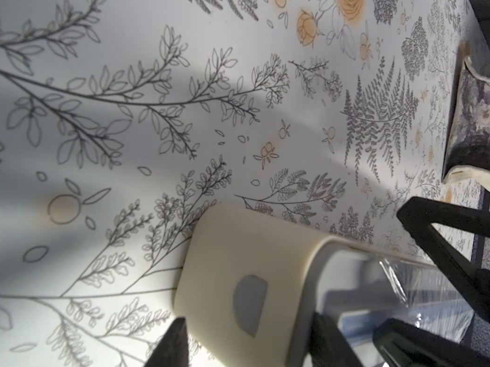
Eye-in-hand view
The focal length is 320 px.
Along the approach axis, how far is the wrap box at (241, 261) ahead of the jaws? Ignoring sideways offset, the wrap box at (241, 261) is ahead of the fingertips along the gripper's axis by 0.021 m.
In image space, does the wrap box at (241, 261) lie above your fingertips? Yes.
